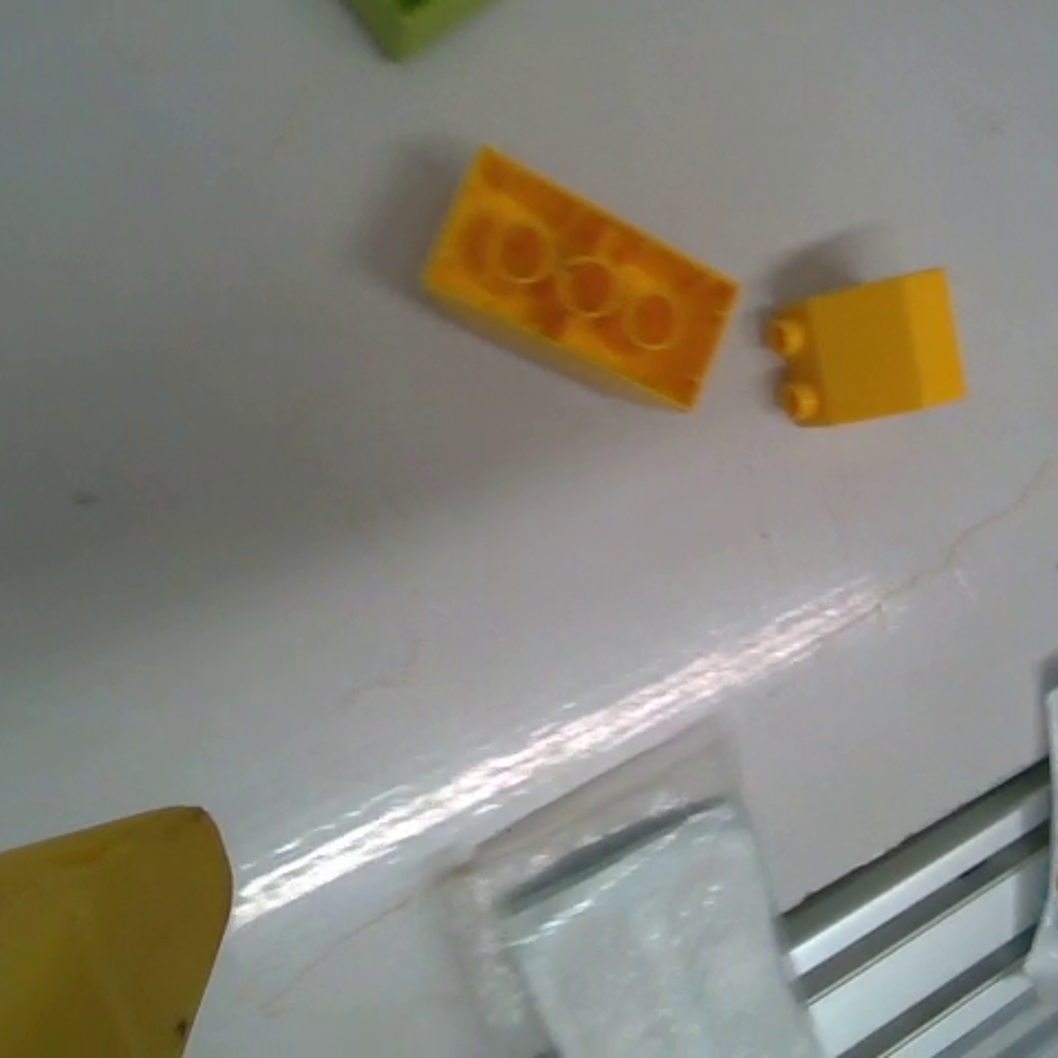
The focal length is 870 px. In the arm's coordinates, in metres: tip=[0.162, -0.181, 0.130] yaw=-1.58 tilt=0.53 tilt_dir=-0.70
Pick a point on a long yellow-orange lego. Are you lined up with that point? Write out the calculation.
Long yellow-orange lego: at (578, 276)
Going straight down, the gripper lands at: (465, 658)
Error right in the picture ~ 0.021 m
Error up in the picture ~ 0.084 m
Picture right, in the arm's axes = (cos(yaw), sin(yaw)) = (cos(-1.58), sin(-1.58)) = (-0.009, -1.000)
Picture up, in the arm's axes = (-sin(yaw), cos(yaw)) = (1.000, -0.009)
Move = error right * picture right + error up * picture up = 0.021 * (-0.009, -1.000) + 0.084 * (1.000, -0.009) = (0.084, -0.022) m
New position = tip + move = (0.162, -0.181) + (0.084, -0.022) = (0.246, -0.203) m
Length of the move = sqrt(0.084**2 + (-0.022)**2) = 0.087 m
Lined up (within 0.02 m)? 0.087 >= 0.02, so no
